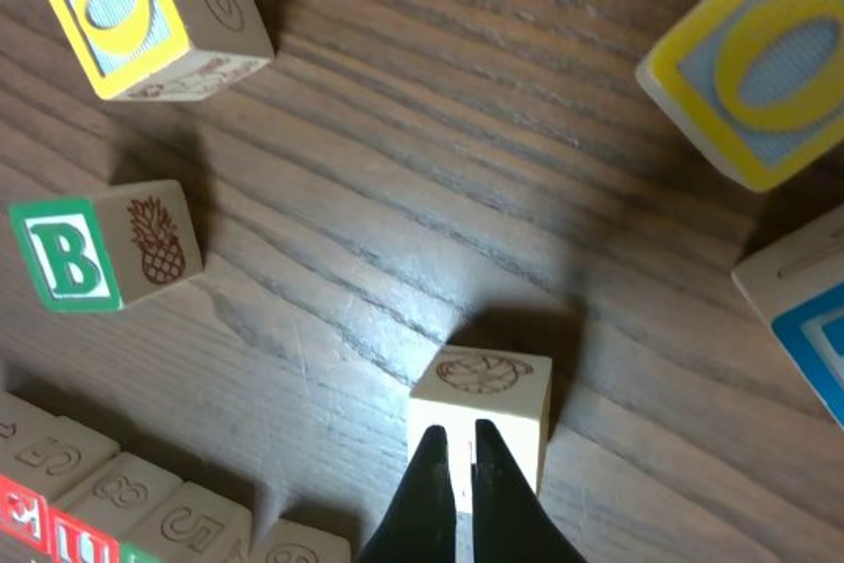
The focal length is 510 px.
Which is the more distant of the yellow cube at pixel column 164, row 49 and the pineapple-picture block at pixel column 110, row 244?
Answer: The pineapple-picture block
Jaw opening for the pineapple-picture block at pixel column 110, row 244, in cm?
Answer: 2.9 centimeters
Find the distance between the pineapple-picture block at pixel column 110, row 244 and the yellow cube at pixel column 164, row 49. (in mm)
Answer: 53 millimeters
